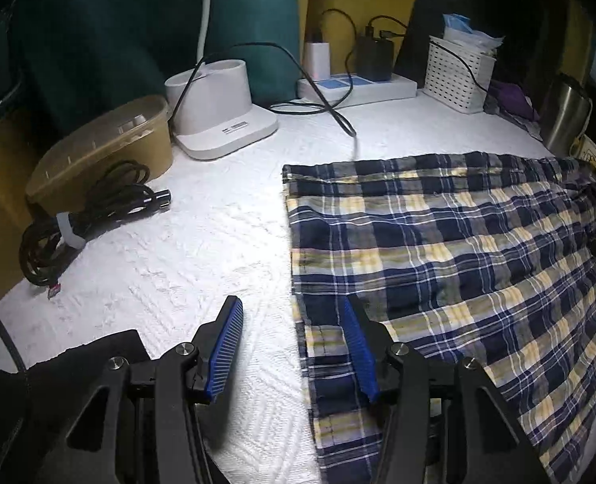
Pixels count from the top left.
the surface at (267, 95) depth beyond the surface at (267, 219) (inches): 4.1
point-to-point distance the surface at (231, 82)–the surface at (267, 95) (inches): 2.8
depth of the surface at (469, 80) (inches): 9.6
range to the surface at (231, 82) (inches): 8.1
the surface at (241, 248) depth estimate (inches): 5.9
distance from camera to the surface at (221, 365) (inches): 3.1
